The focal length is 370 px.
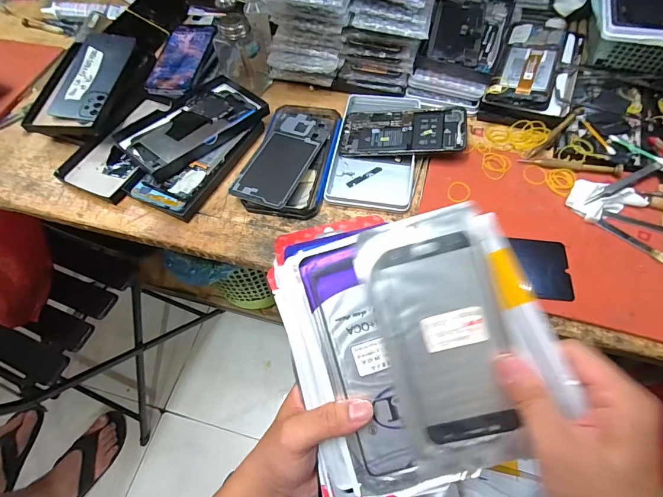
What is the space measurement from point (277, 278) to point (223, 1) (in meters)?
0.361

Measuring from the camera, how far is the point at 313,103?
52.3 centimetres

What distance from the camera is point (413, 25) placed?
433mm

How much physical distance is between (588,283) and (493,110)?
0.789 ft

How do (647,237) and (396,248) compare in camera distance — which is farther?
(647,237)

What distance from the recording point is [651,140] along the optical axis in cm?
43.5

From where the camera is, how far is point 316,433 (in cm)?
27.0

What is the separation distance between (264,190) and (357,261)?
192 mm

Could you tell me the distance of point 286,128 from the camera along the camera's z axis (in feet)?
1.605

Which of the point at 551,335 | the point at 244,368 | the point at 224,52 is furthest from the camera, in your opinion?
the point at 244,368

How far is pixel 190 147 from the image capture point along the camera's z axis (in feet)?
1.461

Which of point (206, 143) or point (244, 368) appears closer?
point (206, 143)

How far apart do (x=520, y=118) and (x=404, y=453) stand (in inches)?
16.25

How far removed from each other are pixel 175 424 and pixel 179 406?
4.6 cm

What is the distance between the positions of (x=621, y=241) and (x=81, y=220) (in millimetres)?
604

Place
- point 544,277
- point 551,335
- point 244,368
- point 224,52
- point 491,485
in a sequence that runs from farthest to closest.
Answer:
point 244,368 > point 224,52 > point 544,277 > point 491,485 > point 551,335

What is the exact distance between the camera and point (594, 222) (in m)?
0.400

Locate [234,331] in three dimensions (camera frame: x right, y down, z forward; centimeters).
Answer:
(-28.6, 24.4, 110.7)

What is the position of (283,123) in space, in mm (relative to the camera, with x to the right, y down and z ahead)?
(-64, -165, 495)

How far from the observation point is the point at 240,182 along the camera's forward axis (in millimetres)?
439

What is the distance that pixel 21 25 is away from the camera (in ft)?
2.076

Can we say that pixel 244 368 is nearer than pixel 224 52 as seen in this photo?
No

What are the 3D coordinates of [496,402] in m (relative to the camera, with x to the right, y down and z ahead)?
(0.122, 0.114, 0.277)
